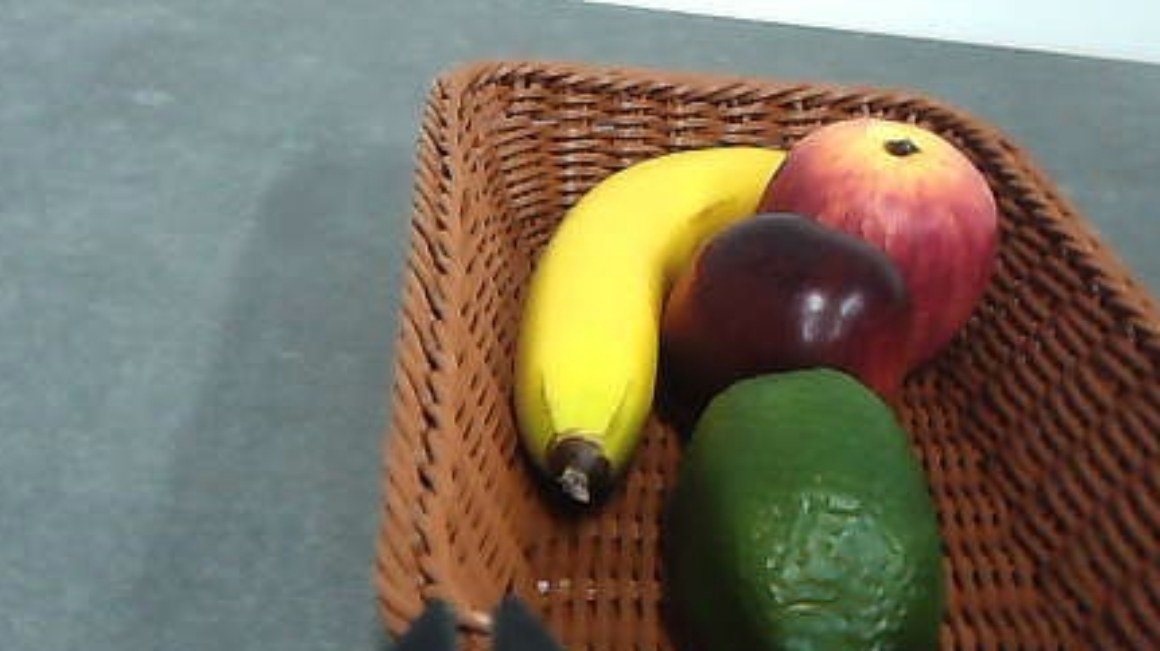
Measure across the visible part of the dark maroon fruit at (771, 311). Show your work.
Actual size ≈ 6.1 cm
Edge pixels: (664, 331), (905, 286)
Apparent size = √((905 − 664)² + (331 − 286)²) = 245 px
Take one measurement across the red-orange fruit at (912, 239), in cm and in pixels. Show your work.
Actual size ≈ 6.8 cm
Edge pixels: (816, 130), (973, 308)
Apparent size = √((973 − 816)² + (308 − 130)²) = 237 px
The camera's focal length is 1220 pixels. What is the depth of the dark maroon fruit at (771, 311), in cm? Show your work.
Distance = focal length × actual size ÷ apparent size = 1220 × 6.1 ÷ 245 = 30.4 cm
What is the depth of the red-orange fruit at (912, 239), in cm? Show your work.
Distance = focal length × actual size ÷ apparent size = 1220 × 6.8 ÷ 237 = 35.0 cm
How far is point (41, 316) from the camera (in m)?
0.38
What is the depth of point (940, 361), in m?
0.37
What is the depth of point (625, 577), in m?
0.29
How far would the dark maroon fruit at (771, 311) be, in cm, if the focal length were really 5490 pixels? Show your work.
Distance = focal length × actual size ÷ apparent size = 5490 × 6.1 ÷ 245 = 136.7 cm
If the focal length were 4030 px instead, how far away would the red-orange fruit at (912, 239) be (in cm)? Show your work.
Distance = focal length × actual size ÷ apparent size = 4030 × 6.8 ÷ 237 = 115.6 cm
